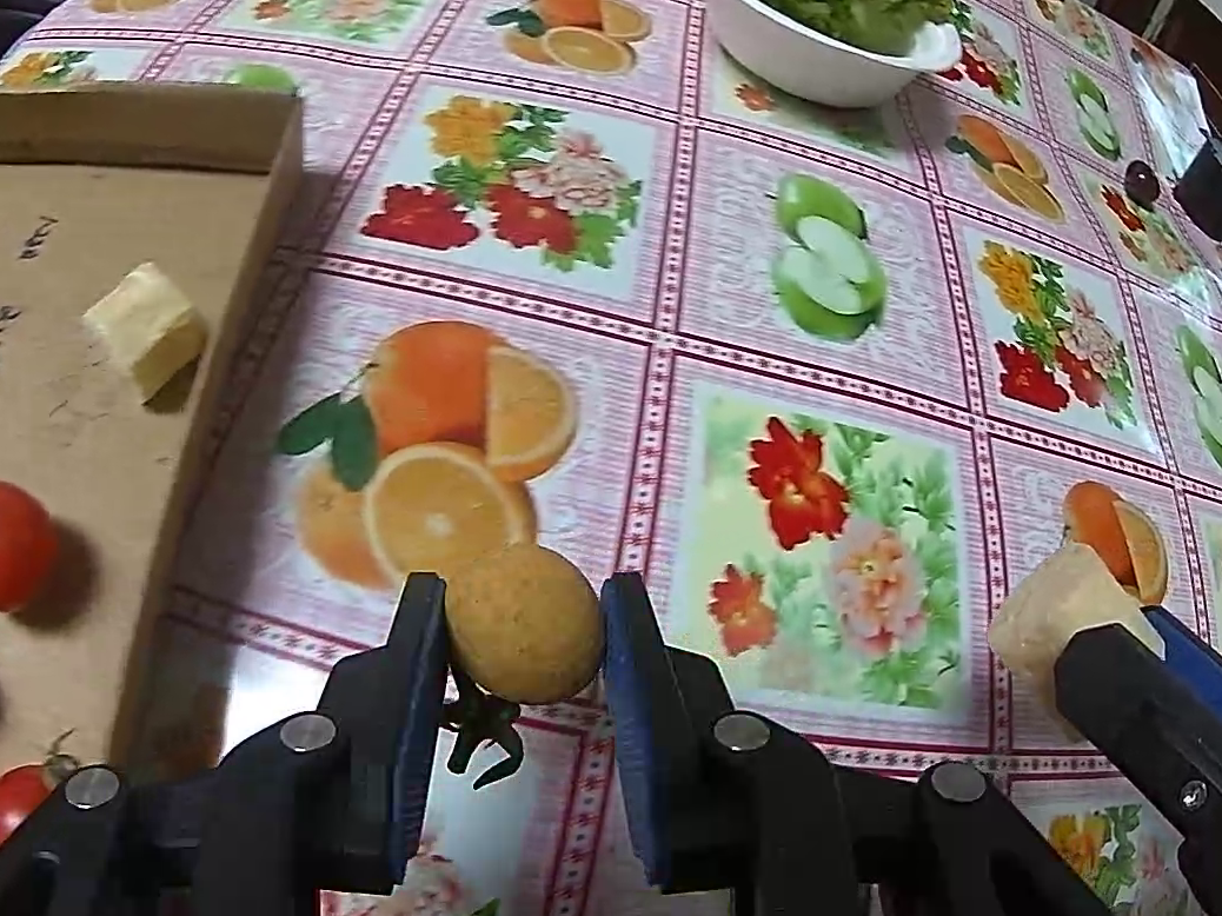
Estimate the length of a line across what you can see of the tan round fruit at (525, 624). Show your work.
True span ≈ 2.6 cm
Edges: (510, 546), (541, 703)
Span in pixels = √((541 - 510)² + (703 - 546)²) = 160 px
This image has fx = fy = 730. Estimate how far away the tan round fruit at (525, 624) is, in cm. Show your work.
Distance = focal length × true span / span in pixels = 730 × 2.6 / 160 = 11.9 cm
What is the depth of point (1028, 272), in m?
0.273
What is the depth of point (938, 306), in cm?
25.4
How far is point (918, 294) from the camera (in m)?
0.256
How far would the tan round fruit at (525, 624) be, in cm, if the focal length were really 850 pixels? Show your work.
Distance = focal length × true span / span in pixels = 850 × 2.6 / 160 = 13.8 cm
